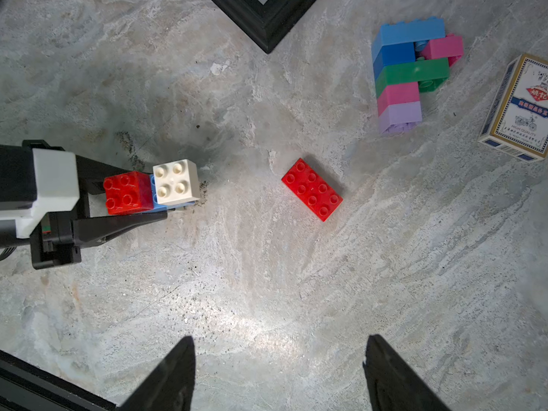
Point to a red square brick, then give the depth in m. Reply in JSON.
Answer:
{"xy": [127, 192], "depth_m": 0.226}

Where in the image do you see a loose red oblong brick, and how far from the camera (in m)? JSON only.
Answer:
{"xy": [312, 189], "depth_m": 0.264}

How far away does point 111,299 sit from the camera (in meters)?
0.297

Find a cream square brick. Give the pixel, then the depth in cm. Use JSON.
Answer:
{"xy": [175, 181], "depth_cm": 23.2}

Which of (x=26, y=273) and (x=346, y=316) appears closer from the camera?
(x=346, y=316)

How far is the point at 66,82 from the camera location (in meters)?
0.307

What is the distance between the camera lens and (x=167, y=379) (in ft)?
0.236

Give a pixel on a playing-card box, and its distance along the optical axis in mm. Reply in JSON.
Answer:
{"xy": [527, 108], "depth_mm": 250}

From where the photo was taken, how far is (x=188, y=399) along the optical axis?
0.281 feet

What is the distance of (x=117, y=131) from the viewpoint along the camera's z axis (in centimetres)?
30.3

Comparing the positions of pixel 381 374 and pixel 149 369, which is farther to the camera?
pixel 149 369

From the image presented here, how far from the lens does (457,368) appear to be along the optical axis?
263mm

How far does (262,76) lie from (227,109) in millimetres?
55

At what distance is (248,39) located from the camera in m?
0.297

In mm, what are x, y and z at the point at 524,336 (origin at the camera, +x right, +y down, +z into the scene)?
(267, 131, 259)

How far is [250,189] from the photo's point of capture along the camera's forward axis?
0.950 ft

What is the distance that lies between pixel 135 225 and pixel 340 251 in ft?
0.702

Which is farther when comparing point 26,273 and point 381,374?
point 26,273

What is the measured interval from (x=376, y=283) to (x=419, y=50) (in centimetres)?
24.0

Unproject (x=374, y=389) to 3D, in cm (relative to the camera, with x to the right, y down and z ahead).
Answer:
(3.5, 6.0, 8.6)

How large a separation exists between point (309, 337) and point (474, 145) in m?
0.270

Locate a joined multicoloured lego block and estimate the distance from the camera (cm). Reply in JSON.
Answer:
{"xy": [399, 73], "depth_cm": 25.1}
